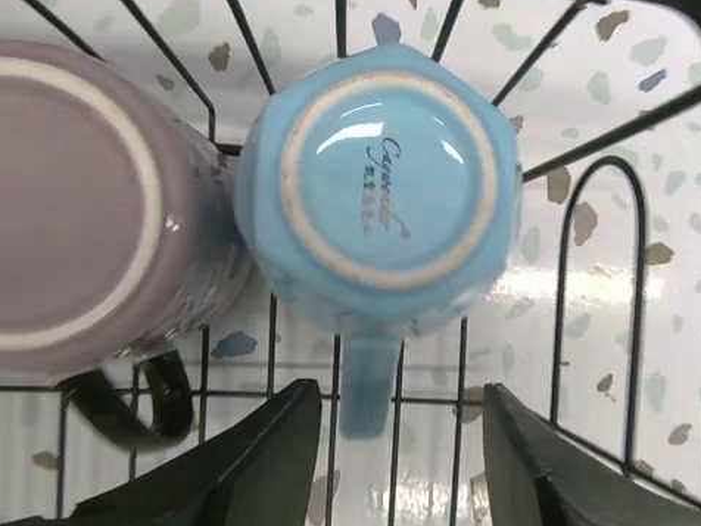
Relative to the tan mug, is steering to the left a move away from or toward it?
Toward.
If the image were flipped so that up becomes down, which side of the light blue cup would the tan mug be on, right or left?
Left.
